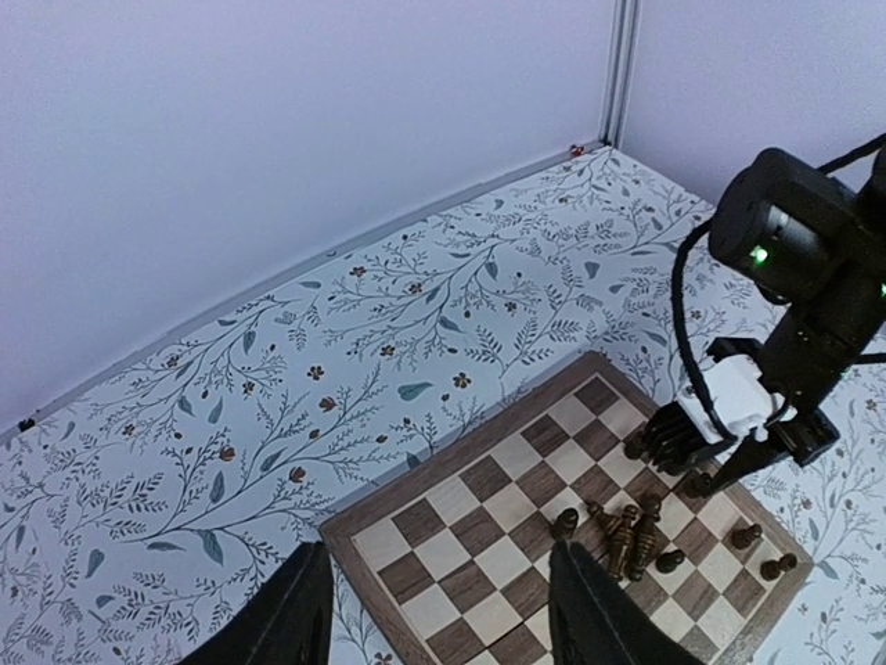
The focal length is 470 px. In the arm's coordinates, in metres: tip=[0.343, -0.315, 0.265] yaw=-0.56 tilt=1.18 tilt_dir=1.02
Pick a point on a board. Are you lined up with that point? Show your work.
Board: at (445, 550)
Going straight down, the gripper lands at: (449, 639)
Offset right in the picture ≈ -0.003 m
Offset up in the picture ≈ 0.065 m
Picture right, in the arm's axes = (cos(yaw), sin(yaw)) = (cos(-0.56), sin(-0.56)) = (0.847, -0.531)
Picture up, in the arm's axes = (-sin(yaw), cos(yaw)) = (0.531, 0.847)
Move = offset right * picture right + offset up * picture up = -0.003 * (0.847, -0.531) + 0.065 * (0.531, 0.847) = (0.032, 0.057) m
New position = tip + move = (0.343, -0.315) + (0.032, 0.057) = (0.375, -0.258) m
Distance to move = sqrt(0.032^2 + 0.057^2) = 0.065 m
Lined up (within 0.02 m)? 0.065 >= 0.02, so no
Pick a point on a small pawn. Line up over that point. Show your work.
Small pawn: at (770, 568)
Going straight down, the gripper lands at: (449, 639)
Offset right in the picture ≈ 0.243 m
Offset up in the picture ≈ 0.018 m
Picture right, in the arm's axes = (cos(yaw), sin(yaw)) = (cos(-0.56), sin(-0.56)) = (0.847, -0.531)
Picture up, in the arm's axes = (-sin(yaw), cos(yaw)) = (0.531, 0.847)
Move = offset right * picture right + offset up * picture up = 0.243 * (0.847, -0.531) + 0.018 * (0.531, 0.847) = (0.215, -0.114) m
New position = tip + move = (0.343, -0.315) + (0.215, -0.114) = (0.558, -0.429) m
Distance to move = sqrt(0.215^2 + (-0.114)^2) = 0.243 m
Lined up before moving (within 0.02 m)? 0.243 >= 0.02, so no
